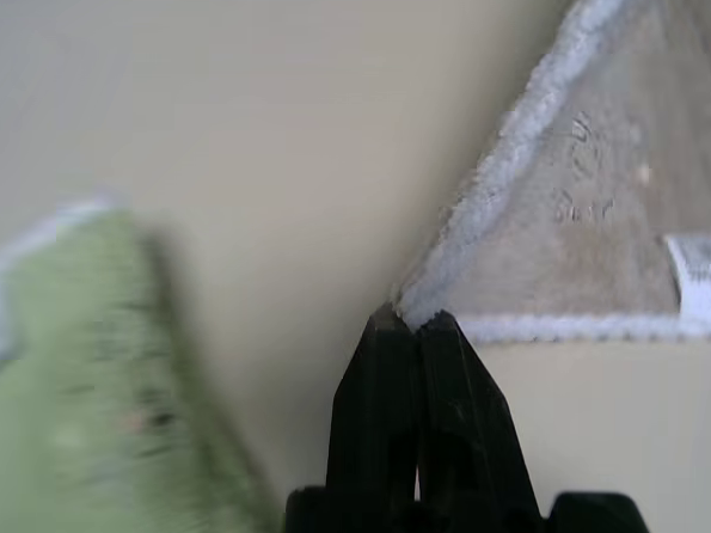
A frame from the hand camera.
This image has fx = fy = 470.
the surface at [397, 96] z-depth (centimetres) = 23.1
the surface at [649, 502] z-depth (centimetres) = 15.2
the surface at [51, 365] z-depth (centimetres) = 14.6
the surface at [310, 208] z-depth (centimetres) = 21.3
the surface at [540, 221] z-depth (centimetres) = 16.0
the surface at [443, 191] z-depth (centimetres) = 20.6
